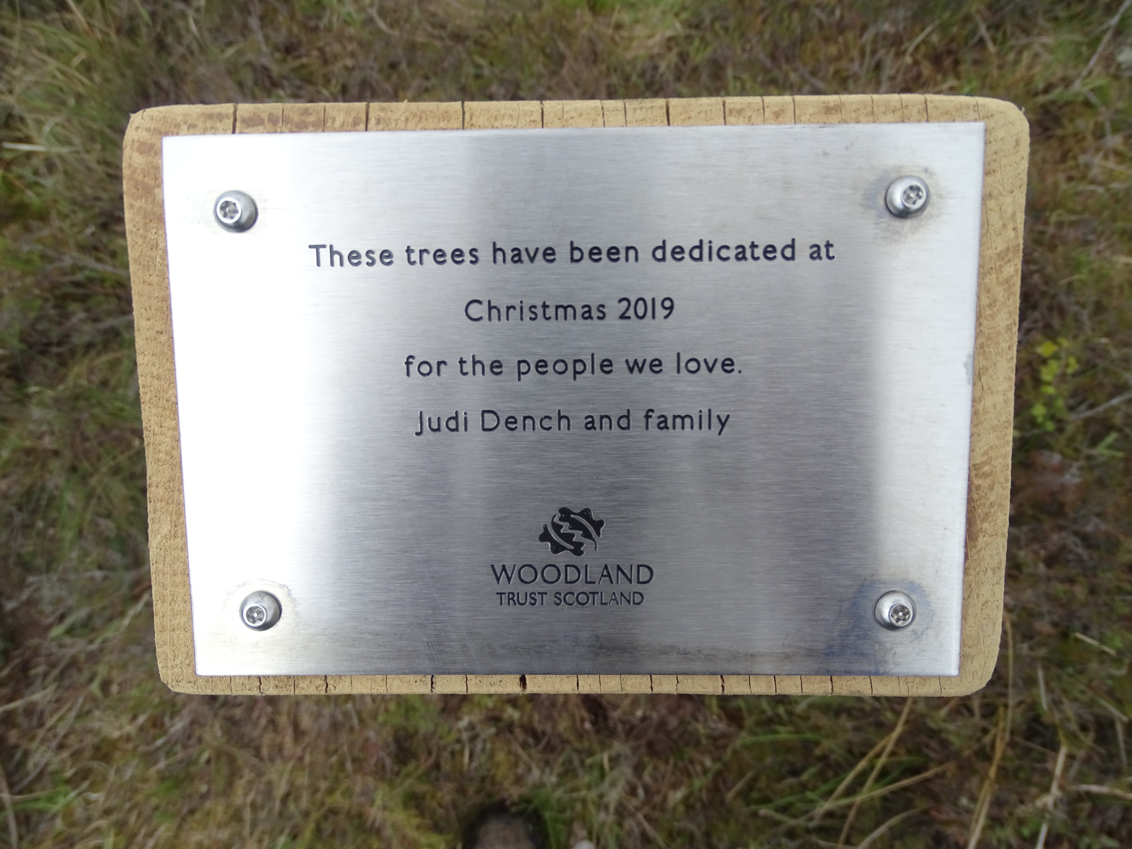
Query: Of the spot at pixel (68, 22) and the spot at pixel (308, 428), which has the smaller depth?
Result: spot at pixel (308, 428)
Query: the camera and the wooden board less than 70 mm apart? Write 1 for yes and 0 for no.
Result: 0
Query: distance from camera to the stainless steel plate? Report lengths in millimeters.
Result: 155
